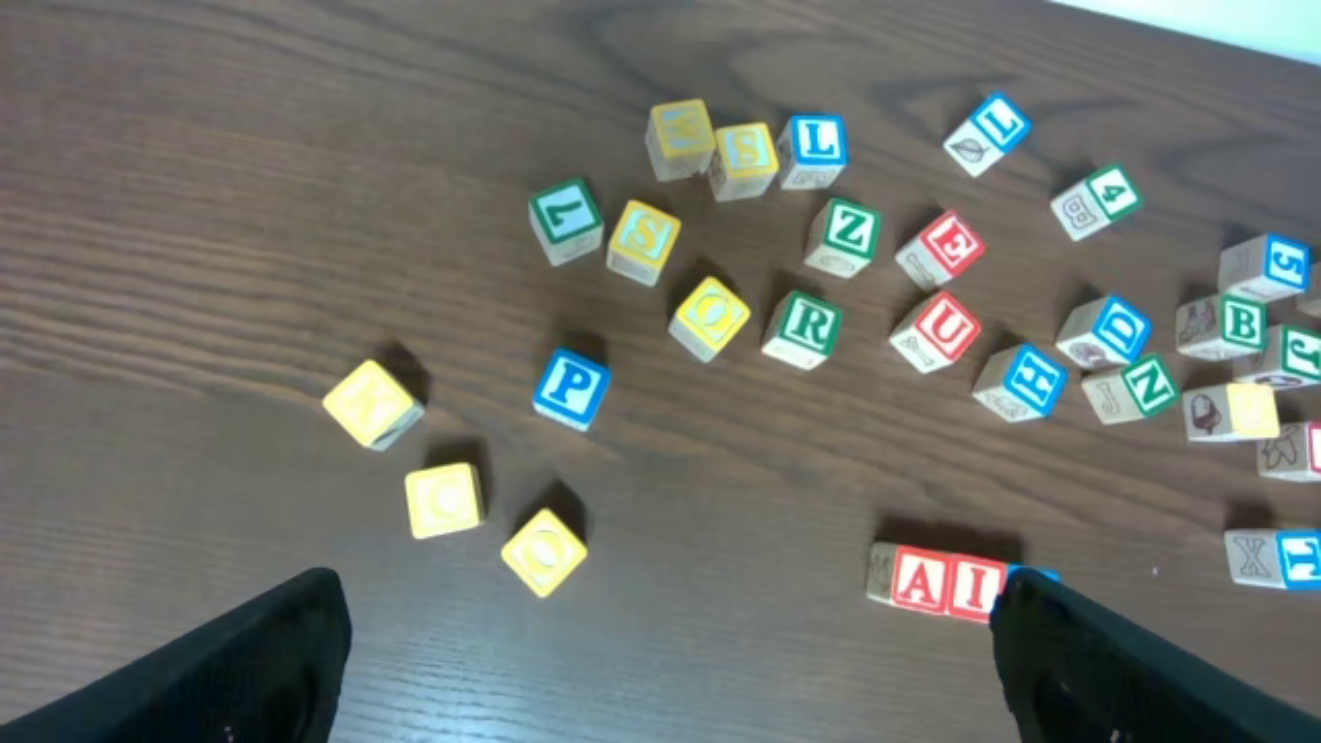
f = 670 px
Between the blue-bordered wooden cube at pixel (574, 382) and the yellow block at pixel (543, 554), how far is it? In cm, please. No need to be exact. 8 centimeters
